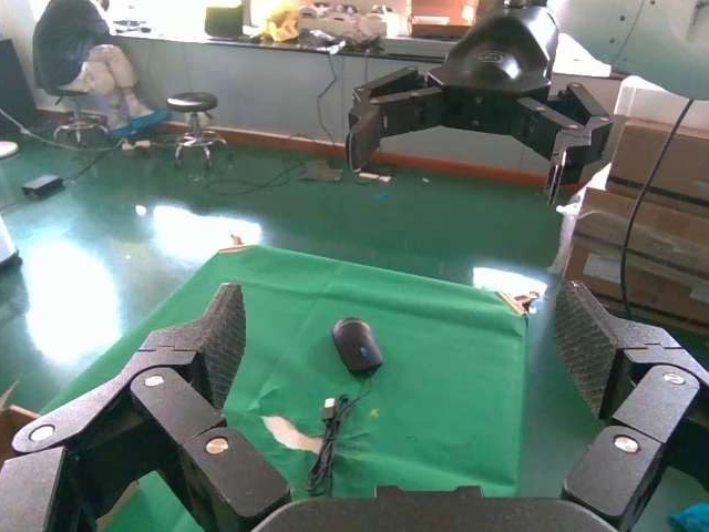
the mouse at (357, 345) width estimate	6 centimetres
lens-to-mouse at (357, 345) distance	71 centimetres
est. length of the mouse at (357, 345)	9 centimetres
